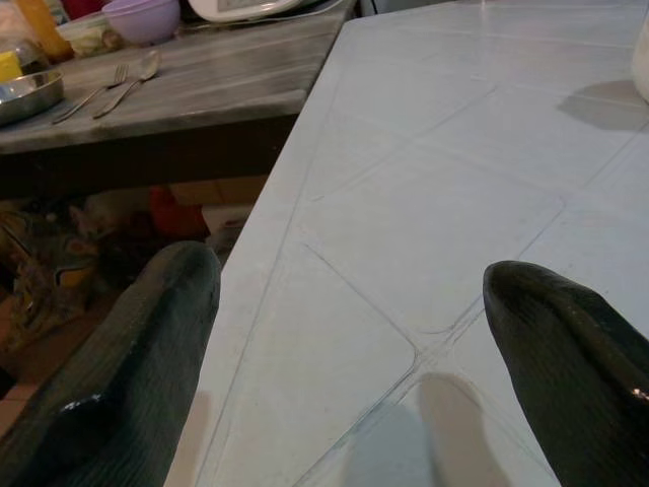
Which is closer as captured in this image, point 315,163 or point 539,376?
point 539,376

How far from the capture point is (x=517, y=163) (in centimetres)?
22.7

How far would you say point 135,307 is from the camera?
0.069 meters

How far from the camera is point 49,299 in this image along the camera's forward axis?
3.704ft

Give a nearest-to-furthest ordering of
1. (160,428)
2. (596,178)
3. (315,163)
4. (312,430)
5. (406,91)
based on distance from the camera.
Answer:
(160,428)
(312,430)
(596,178)
(315,163)
(406,91)

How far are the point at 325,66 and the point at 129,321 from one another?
0.448 m

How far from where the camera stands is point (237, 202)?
1.004m

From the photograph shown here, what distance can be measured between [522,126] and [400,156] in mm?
80

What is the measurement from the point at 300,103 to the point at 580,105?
0.232 metres

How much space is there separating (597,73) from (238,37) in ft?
1.809

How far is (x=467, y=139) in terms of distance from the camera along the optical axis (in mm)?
260

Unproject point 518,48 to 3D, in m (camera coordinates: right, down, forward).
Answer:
(0.178, -0.181, 0.387)

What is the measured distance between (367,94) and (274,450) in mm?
309

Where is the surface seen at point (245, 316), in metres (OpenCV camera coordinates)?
(-0.035, 0.032, 0.173)

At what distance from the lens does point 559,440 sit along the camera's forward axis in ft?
0.234

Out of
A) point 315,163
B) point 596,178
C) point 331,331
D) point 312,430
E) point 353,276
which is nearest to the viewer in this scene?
point 312,430

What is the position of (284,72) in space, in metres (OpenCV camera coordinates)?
(-0.051, -0.189, 0.464)

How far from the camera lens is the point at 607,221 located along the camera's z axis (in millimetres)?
177

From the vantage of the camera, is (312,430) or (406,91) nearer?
(312,430)

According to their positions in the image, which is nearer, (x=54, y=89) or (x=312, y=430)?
(x=312, y=430)

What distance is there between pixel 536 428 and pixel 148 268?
0.083 m

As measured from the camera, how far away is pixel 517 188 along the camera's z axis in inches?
8.21

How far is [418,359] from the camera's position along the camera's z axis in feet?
0.461
